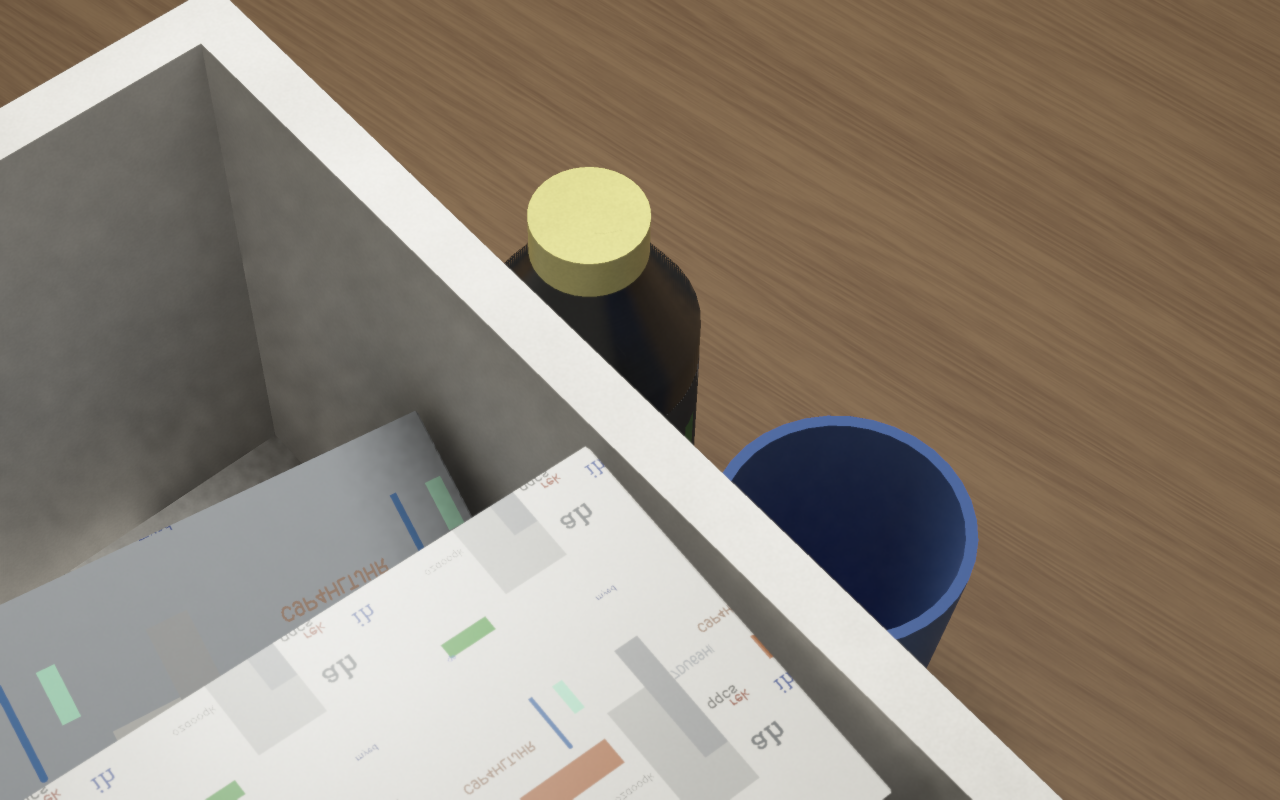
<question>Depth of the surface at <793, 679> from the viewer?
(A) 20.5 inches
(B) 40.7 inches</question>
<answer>A</answer>
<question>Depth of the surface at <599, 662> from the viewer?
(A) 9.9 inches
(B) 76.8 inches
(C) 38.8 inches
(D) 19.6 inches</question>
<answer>D</answer>
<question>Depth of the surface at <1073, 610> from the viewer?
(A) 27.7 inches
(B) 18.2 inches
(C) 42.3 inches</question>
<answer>A</answer>
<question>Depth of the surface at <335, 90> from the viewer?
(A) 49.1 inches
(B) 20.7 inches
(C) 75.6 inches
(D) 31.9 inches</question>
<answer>D</answer>
